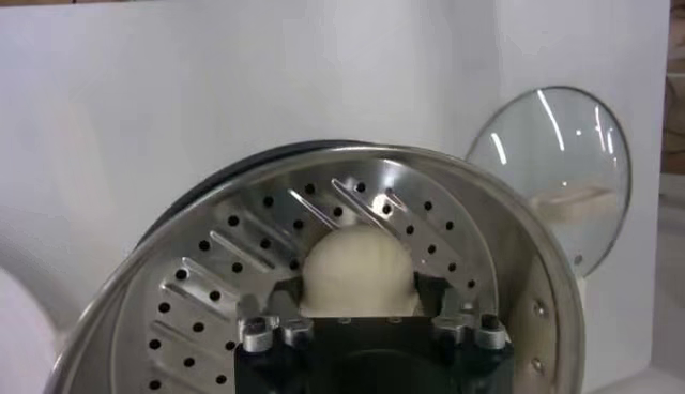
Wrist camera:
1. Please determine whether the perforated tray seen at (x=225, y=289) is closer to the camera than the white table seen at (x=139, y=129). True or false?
True
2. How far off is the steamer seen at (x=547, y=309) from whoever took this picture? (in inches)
Around 9 inches.
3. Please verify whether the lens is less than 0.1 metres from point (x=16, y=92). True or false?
False
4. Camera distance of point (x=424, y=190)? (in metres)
0.26 metres, roughly.
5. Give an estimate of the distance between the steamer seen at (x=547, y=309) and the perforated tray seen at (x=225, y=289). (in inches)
8 inches or so.
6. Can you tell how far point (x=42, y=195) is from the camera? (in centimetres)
Looks like 31 centimetres.
